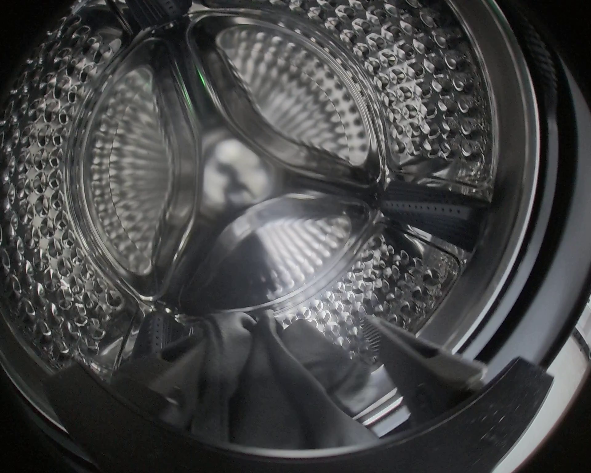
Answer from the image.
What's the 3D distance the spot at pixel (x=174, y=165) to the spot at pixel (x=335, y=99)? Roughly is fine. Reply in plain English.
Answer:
Straight line: 24 centimeters.
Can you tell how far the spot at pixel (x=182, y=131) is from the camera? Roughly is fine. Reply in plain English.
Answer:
Somewhere near 13 centimeters.
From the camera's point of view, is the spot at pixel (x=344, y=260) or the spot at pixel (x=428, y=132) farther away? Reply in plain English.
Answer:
Probably the spot at pixel (x=344, y=260).
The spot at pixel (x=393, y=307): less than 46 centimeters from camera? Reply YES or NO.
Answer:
YES
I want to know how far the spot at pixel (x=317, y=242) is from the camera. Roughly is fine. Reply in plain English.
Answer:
Maybe 28 centimeters.
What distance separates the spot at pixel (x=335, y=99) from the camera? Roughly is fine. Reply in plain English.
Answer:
20 centimeters, roughly.
